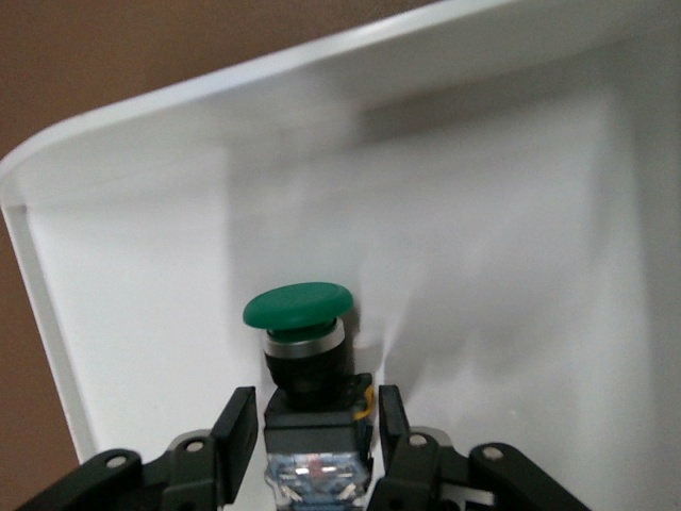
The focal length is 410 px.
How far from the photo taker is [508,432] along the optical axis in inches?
6.41

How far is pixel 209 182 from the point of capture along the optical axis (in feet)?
0.535

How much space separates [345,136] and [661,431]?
16.1 centimetres

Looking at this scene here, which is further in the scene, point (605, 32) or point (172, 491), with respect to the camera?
point (605, 32)

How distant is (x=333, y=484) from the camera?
14.5 centimetres

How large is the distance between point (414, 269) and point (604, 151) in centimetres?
7.7

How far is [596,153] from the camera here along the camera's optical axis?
0.141 metres

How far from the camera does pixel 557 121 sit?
14.1 centimetres

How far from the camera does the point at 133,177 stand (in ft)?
0.545

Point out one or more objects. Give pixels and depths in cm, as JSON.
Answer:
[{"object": "green-capped button", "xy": [302, 339], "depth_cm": 14.2}]

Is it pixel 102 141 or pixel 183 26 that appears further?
pixel 183 26

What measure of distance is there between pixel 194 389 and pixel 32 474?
7.87 inches

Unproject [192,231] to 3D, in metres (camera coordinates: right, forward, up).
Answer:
(-0.061, 0.167, 0.010)

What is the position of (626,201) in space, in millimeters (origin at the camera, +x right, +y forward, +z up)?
(99, 142, 19)

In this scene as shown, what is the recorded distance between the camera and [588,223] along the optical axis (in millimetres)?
145

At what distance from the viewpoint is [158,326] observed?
176 mm

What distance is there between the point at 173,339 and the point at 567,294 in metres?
0.159

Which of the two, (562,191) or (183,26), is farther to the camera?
(183,26)
